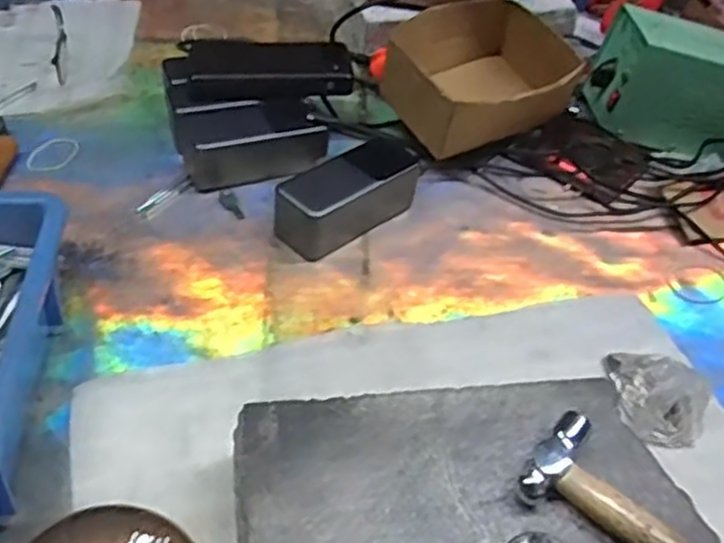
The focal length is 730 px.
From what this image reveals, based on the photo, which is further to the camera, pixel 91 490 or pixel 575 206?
pixel 575 206

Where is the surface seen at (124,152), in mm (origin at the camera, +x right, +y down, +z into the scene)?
(-229, -115, 693)

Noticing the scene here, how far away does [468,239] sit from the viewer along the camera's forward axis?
2.125 feet

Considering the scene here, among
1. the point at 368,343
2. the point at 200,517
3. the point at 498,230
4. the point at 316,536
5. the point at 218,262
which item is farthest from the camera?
the point at 498,230

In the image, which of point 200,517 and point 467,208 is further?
point 467,208

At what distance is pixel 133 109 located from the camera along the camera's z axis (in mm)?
740

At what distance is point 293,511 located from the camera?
38.4cm

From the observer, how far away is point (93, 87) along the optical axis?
76.1 centimetres

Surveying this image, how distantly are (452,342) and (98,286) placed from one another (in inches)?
10.93

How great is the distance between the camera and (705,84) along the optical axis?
2.364ft

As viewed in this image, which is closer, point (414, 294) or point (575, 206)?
point (414, 294)

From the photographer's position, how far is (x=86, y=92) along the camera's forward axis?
2.481ft

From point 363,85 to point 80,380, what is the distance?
1.513 feet

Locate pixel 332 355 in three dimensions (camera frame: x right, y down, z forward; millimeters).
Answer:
(-22, 61, 529)

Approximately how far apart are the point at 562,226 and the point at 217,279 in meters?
0.309

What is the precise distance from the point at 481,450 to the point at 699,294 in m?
0.295

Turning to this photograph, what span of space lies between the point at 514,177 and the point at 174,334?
36.1 centimetres

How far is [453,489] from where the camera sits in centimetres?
40.3

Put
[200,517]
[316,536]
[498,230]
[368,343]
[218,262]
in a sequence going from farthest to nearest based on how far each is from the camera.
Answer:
[498,230]
[218,262]
[368,343]
[200,517]
[316,536]

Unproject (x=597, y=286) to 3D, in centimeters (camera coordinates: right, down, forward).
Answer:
(19.4, 1.2, 62.4)

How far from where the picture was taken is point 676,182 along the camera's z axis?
0.696 m

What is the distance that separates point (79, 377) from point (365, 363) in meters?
0.199

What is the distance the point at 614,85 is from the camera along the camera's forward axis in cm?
74.4
